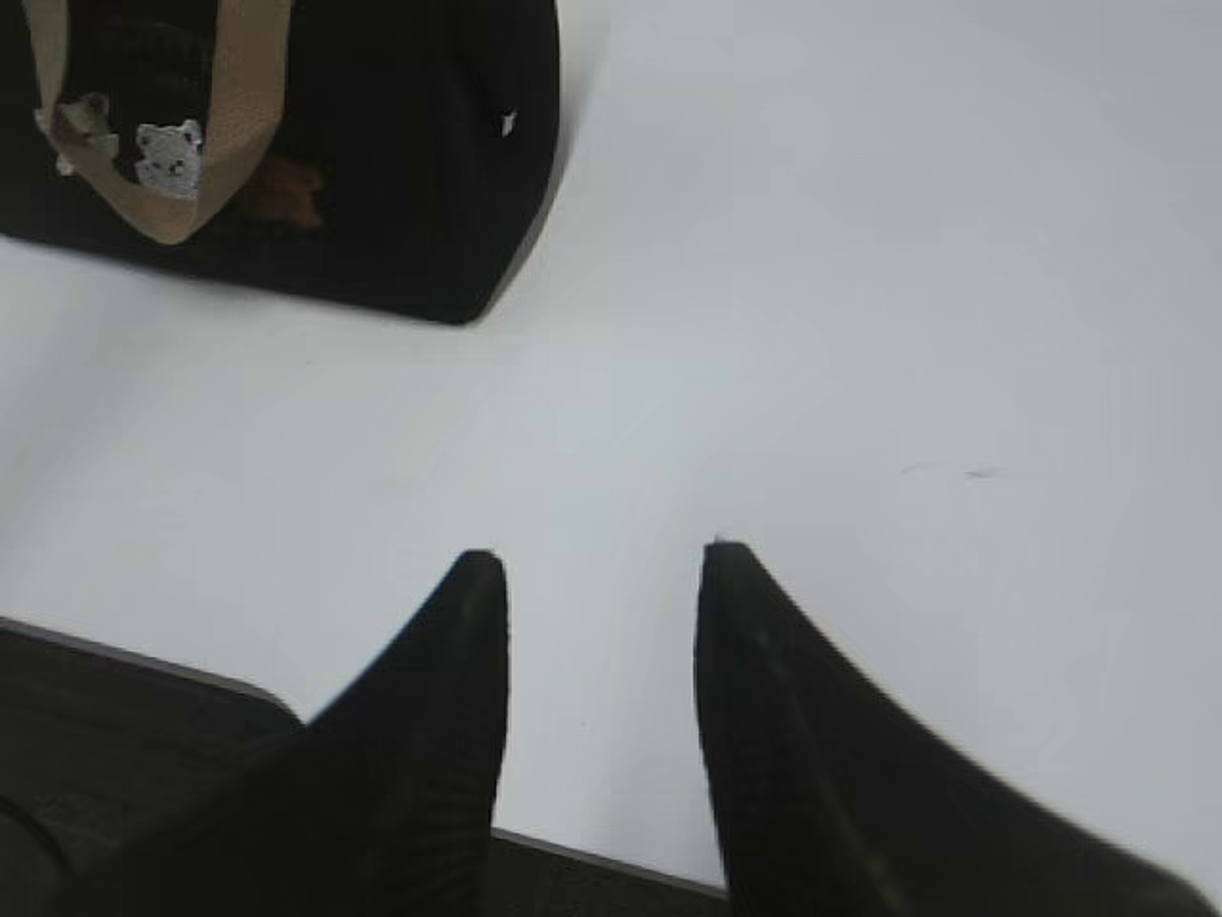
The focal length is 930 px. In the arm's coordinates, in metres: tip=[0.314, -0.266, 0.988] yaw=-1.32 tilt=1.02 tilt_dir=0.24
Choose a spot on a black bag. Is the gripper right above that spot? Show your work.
Black bag: at (392, 199)
Going straight down, the gripper lands at: (589, 889)
Error right in the picture ≈ -0.083 m
Error up in the picture ≈ 0.259 m
Picture right, in the arm's axes = (cos(yaw), sin(yaw)) = (cos(-1.32), sin(-1.32)) = (0.248, -0.969)
Picture up, in the arm's axes = (-sin(yaw), cos(yaw)) = (0.969, 0.248)
Move = error right · picture right + error up · picture up = -0.083 · (0.248, -0.969) + 0.259 · (0.969, 0.248) = (0.230, 0.145) m
New position = tip + move = (0.314, -0.266) + (0.230, 0.145) = (0.544, -0.121) m
Length of the move = √(0.230² + 0.145²) = 0.272 m
Lined up (within 0.02 m)? 0.272 ≥ 0.02, so no
